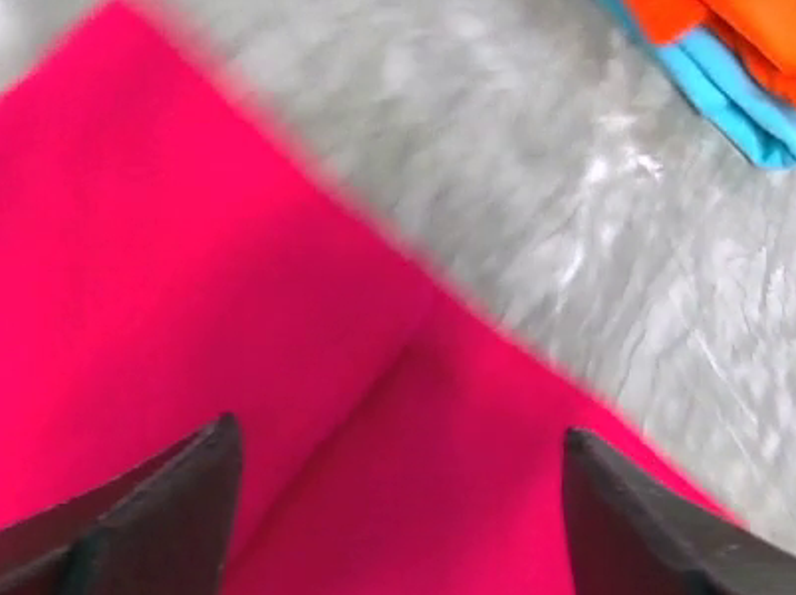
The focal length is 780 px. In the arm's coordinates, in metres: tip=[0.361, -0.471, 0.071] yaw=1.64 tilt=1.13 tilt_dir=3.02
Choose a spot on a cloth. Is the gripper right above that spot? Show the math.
Cloth: pixel (118, 270)
Going straight down, the gripper lands at: (337, 458)
Offset right in the picture ≈ -0.053 m
Offset up in the picture ≈ 0.040 m
Picture right, in the arm's axes = (cos(yaw), sin(yaw)) = (cos(1.64), sin(1.64)) = (-0.069, 0.998)
Picture up, in the arm's axes = (-sin(yaw), cos(yaw)) = (-0.998, -0.069)
Move = offset right × picture right + offset up × picture up = -0.053 × (-0.069, 0.998) + 0.040 × (-0.998, -0.069) = (-0.036, -0.056) m
Target = tip + move = (0.361, -0.471) + (-0.036, -0.056) = (0.325, -0.527) m
Distance to move = √((-0.036)² + (-0.056)²) = 0.067 m
Lined up (within 0.02 m)? 0.067 ≥ 0.02, so no
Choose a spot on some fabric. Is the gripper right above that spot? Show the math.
Fabric: pixel (765, 127)
Going straight down, the gripper lands at: (337, 458)
Offset right in the picture ≈ 0.129 m
Offset up in the picture ≈ 0.107 m
Picture right, in the arm's axes = (cos(yaw), sin(yaw)) = (cos(1.64), sin(1.64)) = (-0.069, 0.998)
Picture up, in the arm's axes = (-sin(yaw), cos(yaw)) = (-0.998, -0.069)
Move = offset right × picture right + offset up × picture up = 0.129 × (-0.069, 0.998) + 0.107 × (-0.998, -0.069) = (-0.116, 0.121) m
Target = tip + move = (0.361, -0.471) + (-0.116, 0.121) = (0.245, -0.350) m
Distance to move = √((-0.116)² + 0.121²) = 0.168 m
Lined up (within 0.02 m)? 0.168 ≥ 0.02, so no
